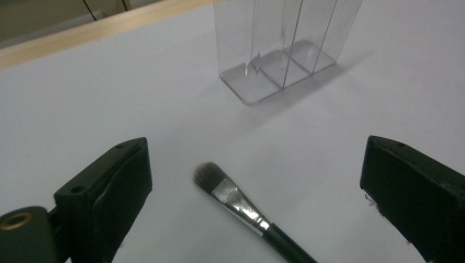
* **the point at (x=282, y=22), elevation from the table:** 7.7 centimetres
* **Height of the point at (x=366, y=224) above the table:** 0.0 centimetres
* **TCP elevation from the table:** 7.4 centimetres
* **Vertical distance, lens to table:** 17.0 centimetres
